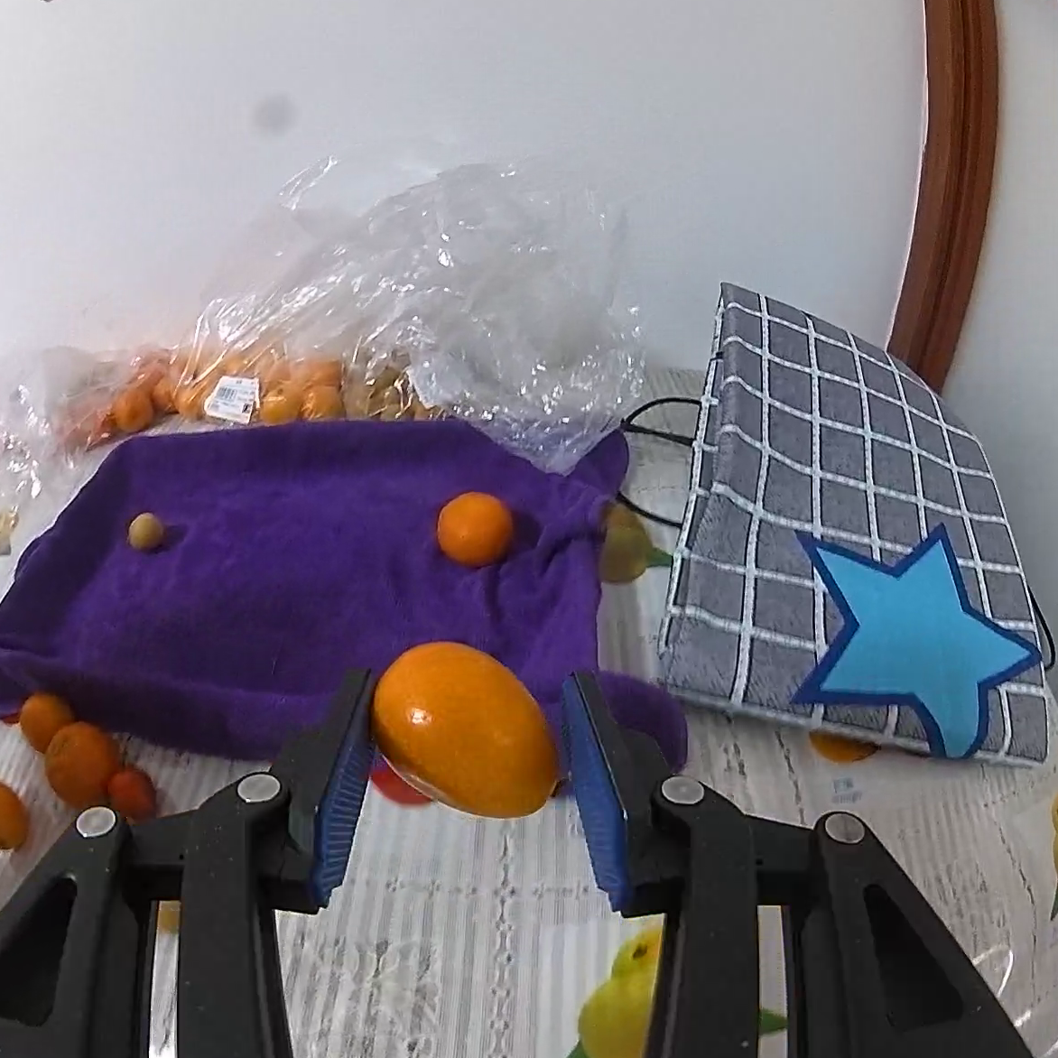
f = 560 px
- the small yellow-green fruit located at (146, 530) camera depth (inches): 12
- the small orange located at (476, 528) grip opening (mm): 41
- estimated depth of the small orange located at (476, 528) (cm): 28
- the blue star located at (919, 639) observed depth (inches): 8
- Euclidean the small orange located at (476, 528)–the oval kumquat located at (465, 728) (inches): 7
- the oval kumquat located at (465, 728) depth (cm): 10
